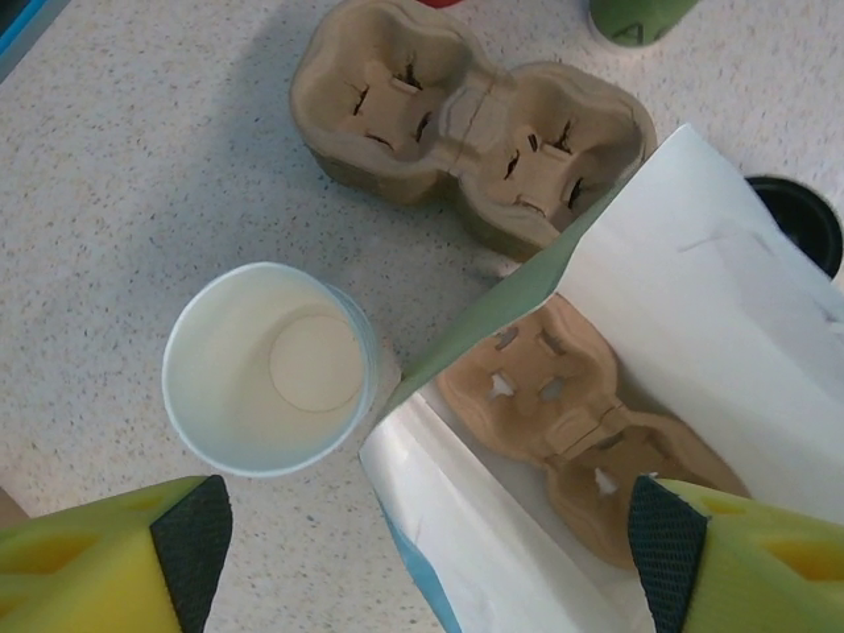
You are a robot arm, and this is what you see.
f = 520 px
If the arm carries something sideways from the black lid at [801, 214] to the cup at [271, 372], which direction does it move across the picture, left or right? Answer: Left
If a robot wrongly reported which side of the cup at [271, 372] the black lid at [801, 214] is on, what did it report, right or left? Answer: Left
